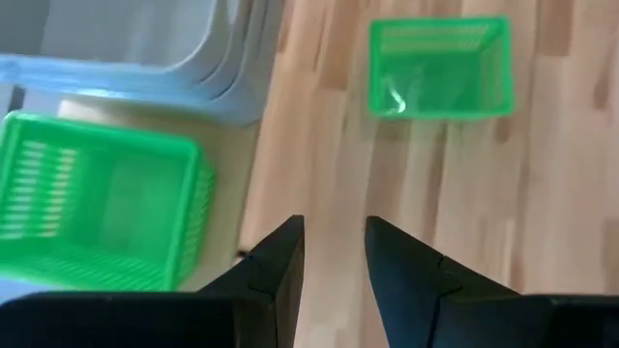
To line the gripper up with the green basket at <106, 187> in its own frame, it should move 19.1cm left and 4.7cm down.
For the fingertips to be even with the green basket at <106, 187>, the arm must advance 15.7cm.
